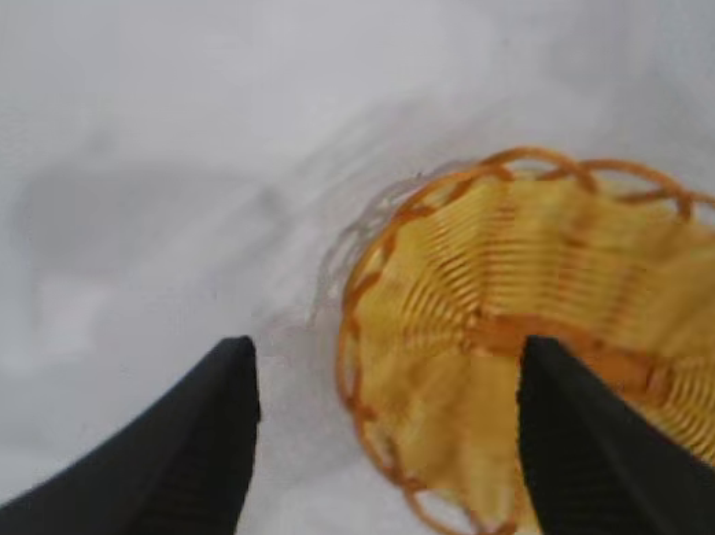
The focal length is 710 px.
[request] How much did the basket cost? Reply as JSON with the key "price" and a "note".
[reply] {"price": null, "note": "The price can't be told from the photo."}
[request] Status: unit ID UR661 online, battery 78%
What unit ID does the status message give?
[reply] The unit ID is UR661.
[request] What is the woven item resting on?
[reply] A pale, whitish surface
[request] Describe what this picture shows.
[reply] A yellow woven basket with an orange-brown looped rim sits on a pale surface, with two dark gripper fingers at the bottom of the view.
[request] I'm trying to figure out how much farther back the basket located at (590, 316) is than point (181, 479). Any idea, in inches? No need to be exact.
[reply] 6 inches.
